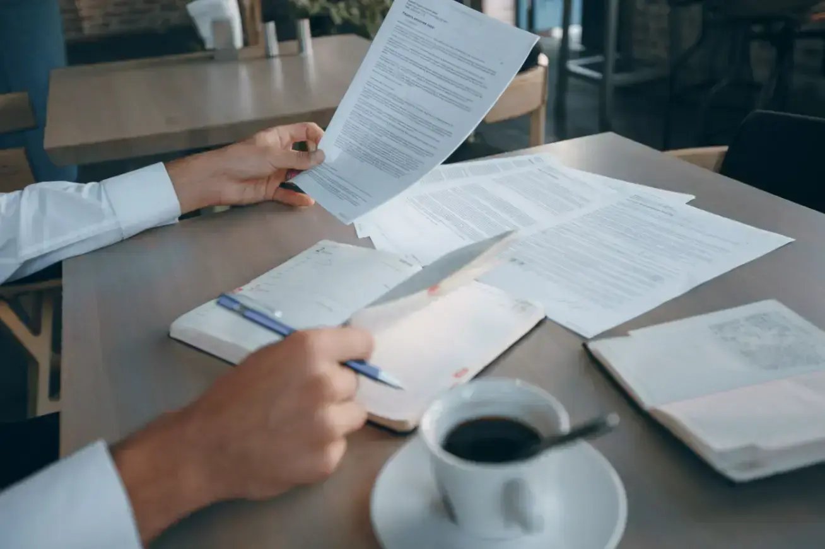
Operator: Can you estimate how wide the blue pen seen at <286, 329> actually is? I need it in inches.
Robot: around 0.3 inches
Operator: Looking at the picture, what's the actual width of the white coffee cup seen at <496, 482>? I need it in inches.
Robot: around 3.4 inches
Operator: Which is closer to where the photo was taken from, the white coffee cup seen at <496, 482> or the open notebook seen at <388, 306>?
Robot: the white coffee cup
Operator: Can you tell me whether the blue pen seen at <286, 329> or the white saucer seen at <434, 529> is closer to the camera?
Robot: the white saucer
